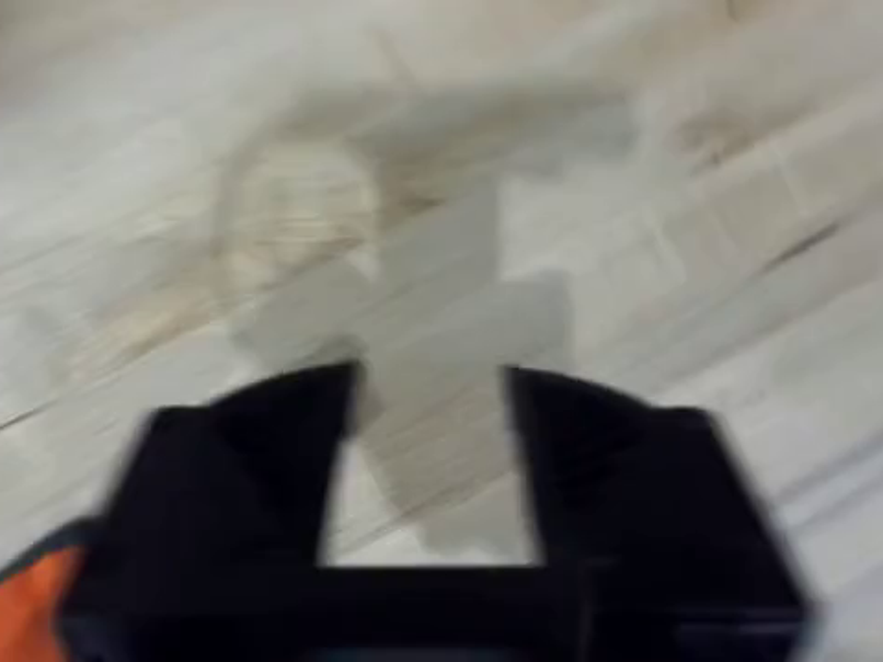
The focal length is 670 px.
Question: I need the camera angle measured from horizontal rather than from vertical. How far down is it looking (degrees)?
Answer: 80

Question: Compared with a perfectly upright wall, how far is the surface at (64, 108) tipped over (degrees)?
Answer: 90

